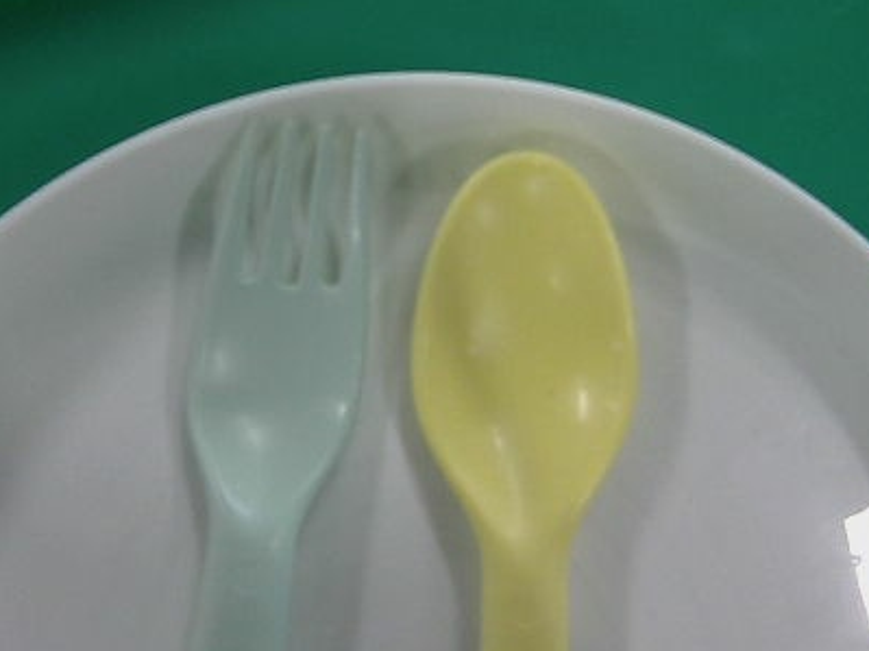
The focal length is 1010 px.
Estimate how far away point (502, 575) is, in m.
0.14
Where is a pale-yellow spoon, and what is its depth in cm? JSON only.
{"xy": [525, 358], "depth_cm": 14.3}
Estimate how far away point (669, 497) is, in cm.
15.1
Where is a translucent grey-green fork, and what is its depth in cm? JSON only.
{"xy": [277, 377], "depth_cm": 14.6}
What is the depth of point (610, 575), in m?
0.15
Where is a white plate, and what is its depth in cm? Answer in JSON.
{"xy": [841, 401], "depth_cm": 15.2}
